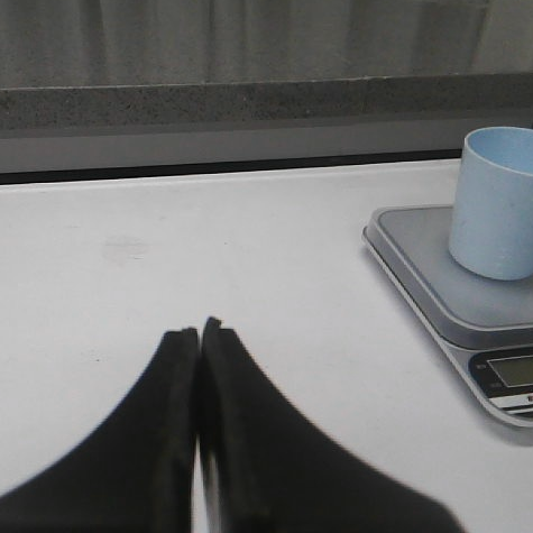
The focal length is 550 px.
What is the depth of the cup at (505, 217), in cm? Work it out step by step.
True size ≈ 10.3 cm
Opposite edges: (496, 279), (519, 128)
Size in pixels = √((519 − 496)² + (279 − 128)²) = 153 px
Depth = focal length × true size ÷ size in pixels = 550 × 10.3 ÷ 153 = 37.0 cm
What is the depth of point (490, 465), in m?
0.292
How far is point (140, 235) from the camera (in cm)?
47.6
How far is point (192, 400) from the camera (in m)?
0.100
